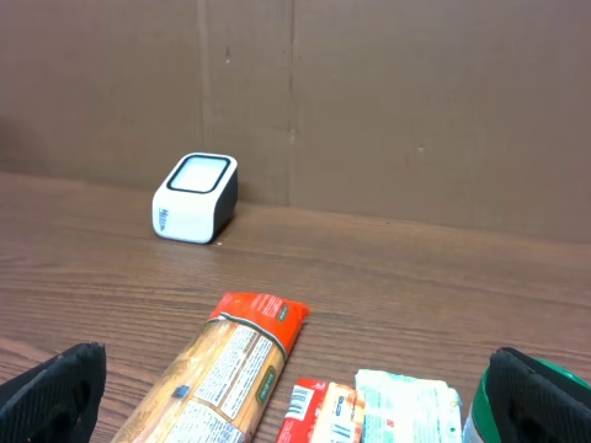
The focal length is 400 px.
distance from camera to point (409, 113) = 55.1cm
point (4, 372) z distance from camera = 32.7cm
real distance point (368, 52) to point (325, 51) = 5.9cm
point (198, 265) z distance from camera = 48.6cm
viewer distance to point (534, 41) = 47.8cm
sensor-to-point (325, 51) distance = 54.8cm
